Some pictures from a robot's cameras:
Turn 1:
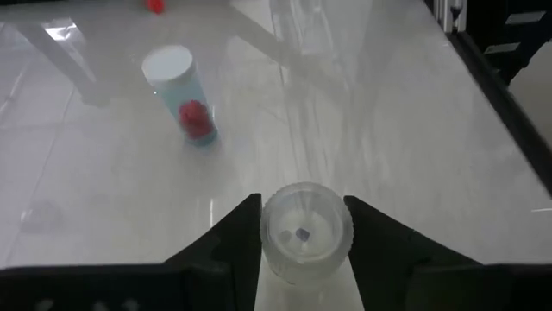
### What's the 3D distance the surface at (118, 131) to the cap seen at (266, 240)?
14.2 centimeters

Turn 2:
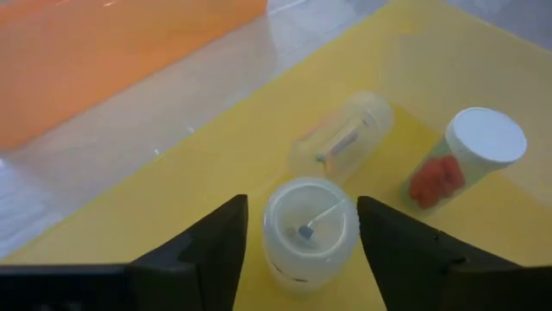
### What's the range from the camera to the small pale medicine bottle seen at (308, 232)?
10.7 centimeters

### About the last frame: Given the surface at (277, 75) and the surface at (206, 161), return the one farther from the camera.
the surface at (277, 75)

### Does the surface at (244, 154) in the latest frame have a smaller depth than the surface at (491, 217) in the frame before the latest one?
no

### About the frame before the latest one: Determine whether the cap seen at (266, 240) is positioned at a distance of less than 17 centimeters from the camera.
yes

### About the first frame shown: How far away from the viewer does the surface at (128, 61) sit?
21.7 centimeters

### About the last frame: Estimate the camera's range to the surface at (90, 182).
18.5 centimeters

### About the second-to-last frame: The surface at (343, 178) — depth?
15.9 centimeters

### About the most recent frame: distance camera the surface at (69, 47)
16.3 centimeters

